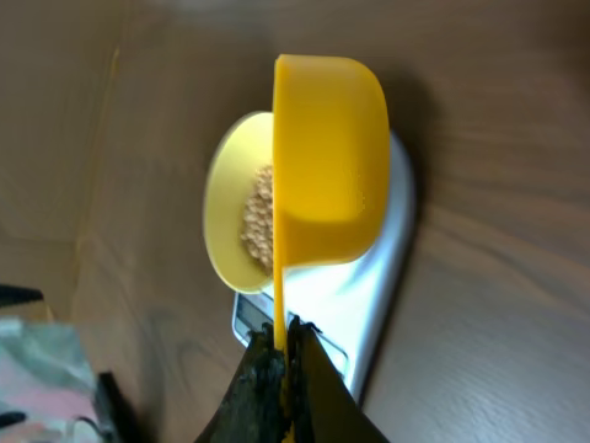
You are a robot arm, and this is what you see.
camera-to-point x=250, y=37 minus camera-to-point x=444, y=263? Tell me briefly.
Around 8.0 in deeper.
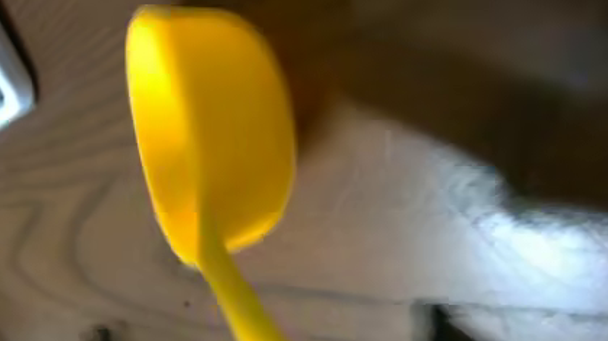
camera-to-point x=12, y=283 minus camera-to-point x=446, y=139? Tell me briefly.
Around 8.8 in deeper.
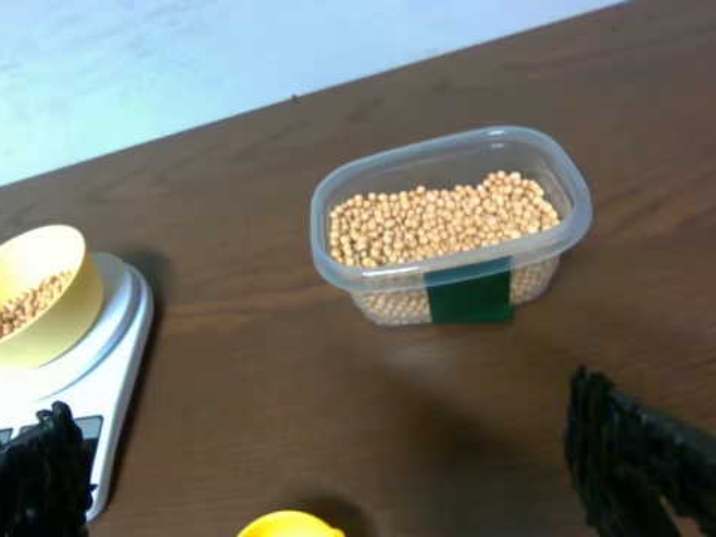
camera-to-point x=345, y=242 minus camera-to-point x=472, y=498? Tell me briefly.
Around 2.3 in deeper.
